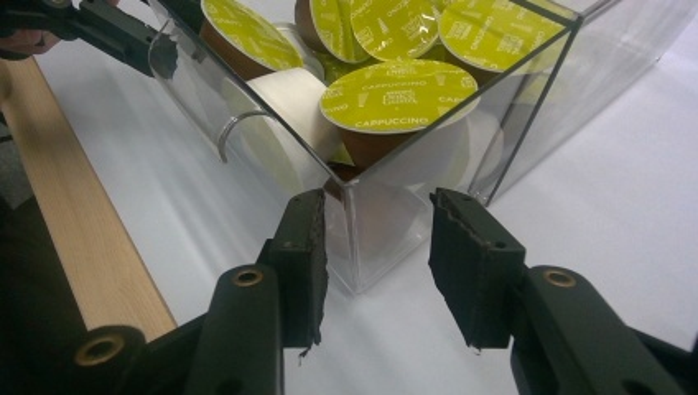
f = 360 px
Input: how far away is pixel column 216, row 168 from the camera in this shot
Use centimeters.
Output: 22.8 cm
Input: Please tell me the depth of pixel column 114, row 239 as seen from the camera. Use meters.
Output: 0.224 m
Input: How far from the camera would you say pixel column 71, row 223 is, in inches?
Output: 9.3 in
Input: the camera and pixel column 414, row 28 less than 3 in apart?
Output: No
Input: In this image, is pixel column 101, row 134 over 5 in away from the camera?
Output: Yes
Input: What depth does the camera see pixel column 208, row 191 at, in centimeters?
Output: 21.8 cm
